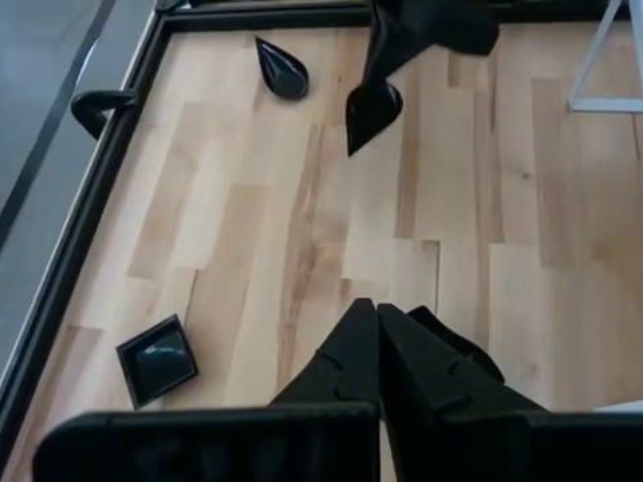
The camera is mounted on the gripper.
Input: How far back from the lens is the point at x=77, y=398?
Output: 40.0 cm
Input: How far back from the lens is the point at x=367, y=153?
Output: 45.2 cm
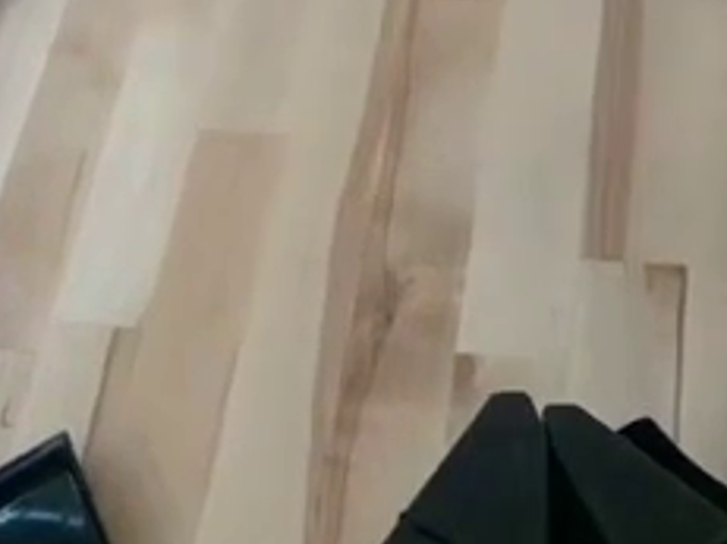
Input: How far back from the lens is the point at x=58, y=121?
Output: 48.9 cm
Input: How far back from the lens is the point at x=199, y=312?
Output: 43.2 cm
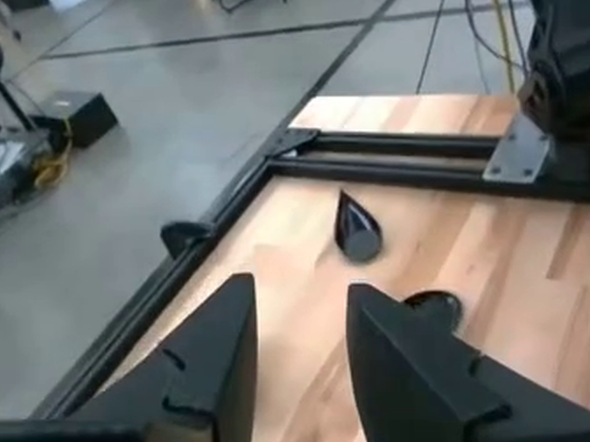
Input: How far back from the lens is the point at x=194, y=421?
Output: 5.9 cm
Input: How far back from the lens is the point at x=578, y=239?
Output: 51.6 cm
